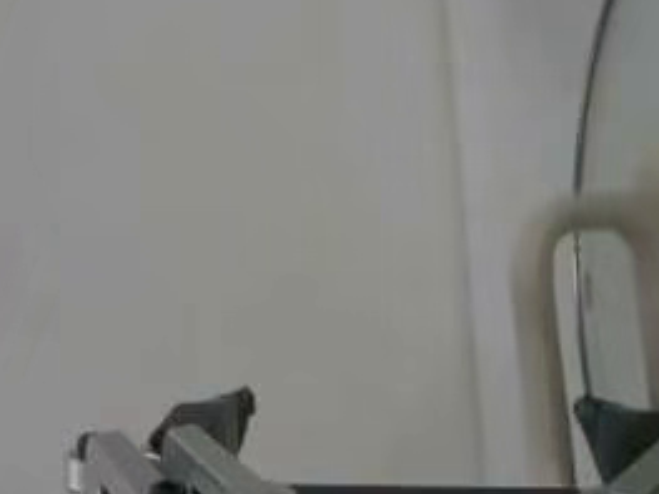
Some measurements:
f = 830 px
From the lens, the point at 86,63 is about 578 mm away.
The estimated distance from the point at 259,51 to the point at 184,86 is 58 mm.
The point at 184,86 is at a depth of 579 mm.
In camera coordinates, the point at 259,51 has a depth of 579 mm.
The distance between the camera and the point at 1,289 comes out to 577 mm.
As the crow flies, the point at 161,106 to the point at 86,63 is 60 mm.
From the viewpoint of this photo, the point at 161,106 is 579 mm away.
